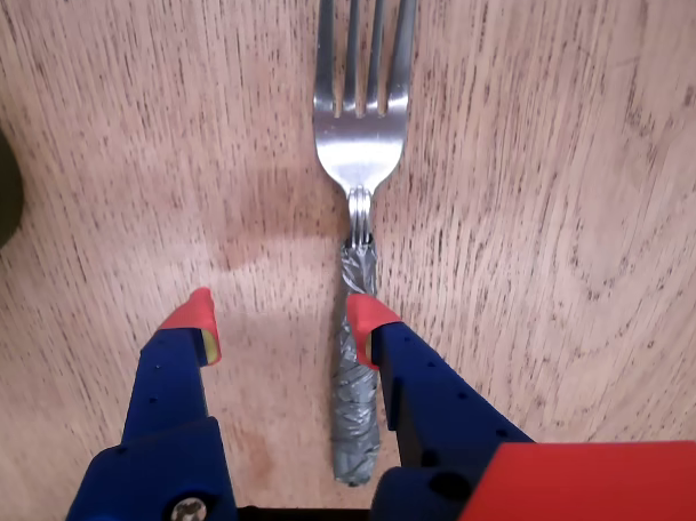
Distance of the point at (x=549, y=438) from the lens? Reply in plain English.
It's about 289 mm away.

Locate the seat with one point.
I can't find the seat in this picture.

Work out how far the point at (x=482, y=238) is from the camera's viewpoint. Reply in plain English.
Maybe 226 mm.

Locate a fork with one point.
(x=358, y=189)

